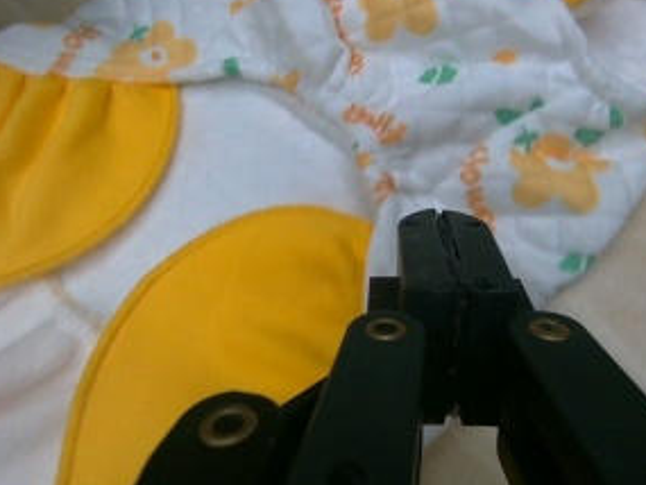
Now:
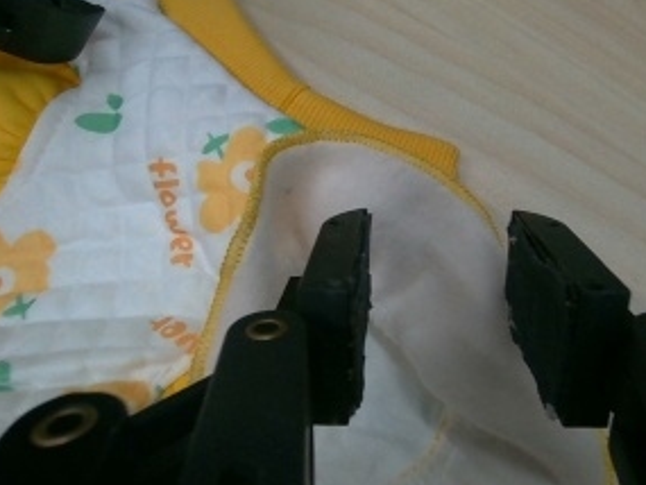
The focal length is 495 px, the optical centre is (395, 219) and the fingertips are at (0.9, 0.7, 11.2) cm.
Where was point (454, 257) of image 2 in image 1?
out of view
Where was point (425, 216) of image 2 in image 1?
out of view
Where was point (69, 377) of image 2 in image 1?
[356, 94]
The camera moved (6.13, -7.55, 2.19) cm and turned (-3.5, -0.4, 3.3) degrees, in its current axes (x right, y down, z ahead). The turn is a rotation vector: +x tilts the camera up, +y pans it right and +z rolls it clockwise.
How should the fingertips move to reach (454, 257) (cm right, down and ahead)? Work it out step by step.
In image 1: out of view, so can't triangulate
Estimated depth ~ 10.0 cm
Right of the camera = (x - centre x) * depth / focal length = (454 - 395) * 10.0 / 495 = 1.2 cm
Down from the camera = (y - centre y) * depth / focal length = (257 - 219) * 10.0 / 495 = 0.8 cm
Offset = (right, down, depth) - fingertips = (1.2, 0.8, 10.0) - (0.9, 0.7, 11.2) = (0.3, 0.1, -1.2) cm
Between the fingers? yes
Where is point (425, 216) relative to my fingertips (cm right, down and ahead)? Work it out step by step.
In image 1: out of view, so can't triangulate
Estimated depth ~ 10.0 cm
Right of the camera = (x - centre x) * depth / focal length = (425 - 395) * 10.0 / 495 = 0.6 cm
Down from the camera = (y - centre y) * depth / focal length = (216 - 219) * 10.0 / 495 = -0.1 cm
Offset = (right, down, depth) - fingertips = (0.6, -0.1, 10.0) - (0.9, 0.7, 11.2) = (-0.3, -0.8, -1.2) cm
Between the fingers? maybe
